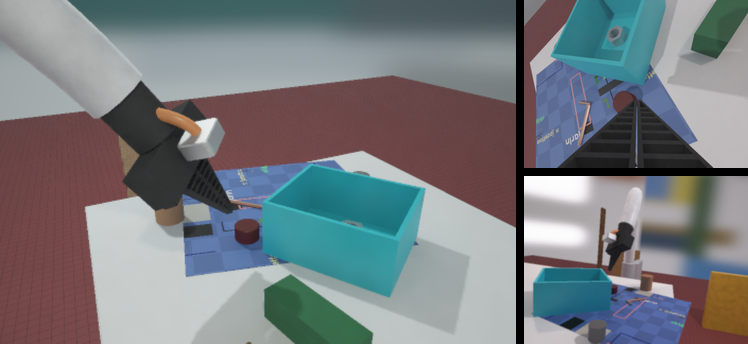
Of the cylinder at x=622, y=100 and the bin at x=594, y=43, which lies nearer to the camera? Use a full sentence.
When the cylinder at x=622, y=100 and the bin at x=594, y=43 are compared by distance to the camera, the closer is the cylinder.
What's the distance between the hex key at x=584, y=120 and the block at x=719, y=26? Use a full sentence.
The hex key at x=584, y=120 and the block at x=719, y=26 are 10.8 inches apart.
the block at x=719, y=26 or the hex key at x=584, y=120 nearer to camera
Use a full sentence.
Of the block at x=719, y=26 and the hex key at x=584, y=120, the camera is closer to the block.
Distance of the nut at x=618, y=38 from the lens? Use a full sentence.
The z-distance from the camera to the nut at x=618, y=38 is 8.6 inches.
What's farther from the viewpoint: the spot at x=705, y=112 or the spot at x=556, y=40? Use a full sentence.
Out of the spot at x=705, y=112 and the spot at x=556, y=40, the one further from the camera is the spot at x=556, y=40.
